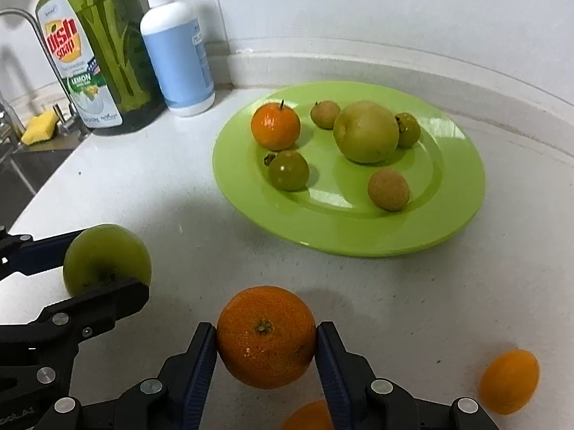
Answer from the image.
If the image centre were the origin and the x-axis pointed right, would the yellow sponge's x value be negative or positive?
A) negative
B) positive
A)
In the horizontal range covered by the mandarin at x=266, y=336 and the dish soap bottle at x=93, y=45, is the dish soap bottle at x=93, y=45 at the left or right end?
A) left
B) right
A)
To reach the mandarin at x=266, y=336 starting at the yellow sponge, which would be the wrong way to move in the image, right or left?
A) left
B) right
A)
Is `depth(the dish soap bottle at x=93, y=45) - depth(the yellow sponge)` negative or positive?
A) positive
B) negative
B)
